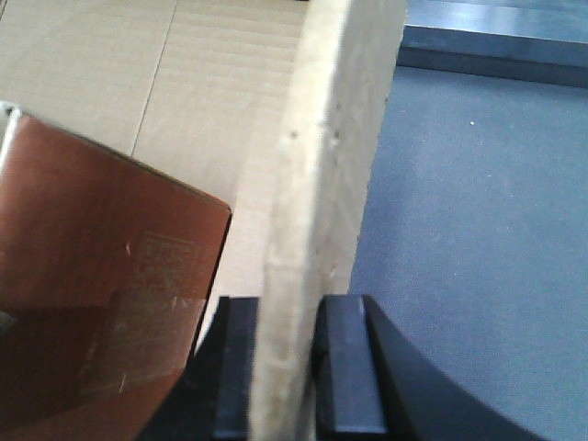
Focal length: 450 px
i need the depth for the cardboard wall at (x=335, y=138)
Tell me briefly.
Maybe 0.092 meters.
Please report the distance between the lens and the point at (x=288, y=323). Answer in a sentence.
That's 0.080 meters.
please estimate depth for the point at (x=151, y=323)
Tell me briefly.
Roughly 0.208 meters.
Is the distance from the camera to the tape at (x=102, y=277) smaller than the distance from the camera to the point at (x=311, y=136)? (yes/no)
No.
